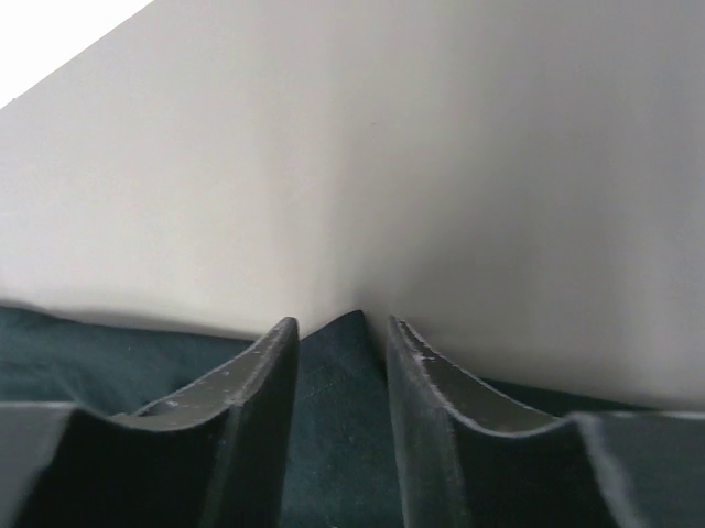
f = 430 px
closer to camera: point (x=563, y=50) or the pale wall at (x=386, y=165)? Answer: Point (x=563, y=50).
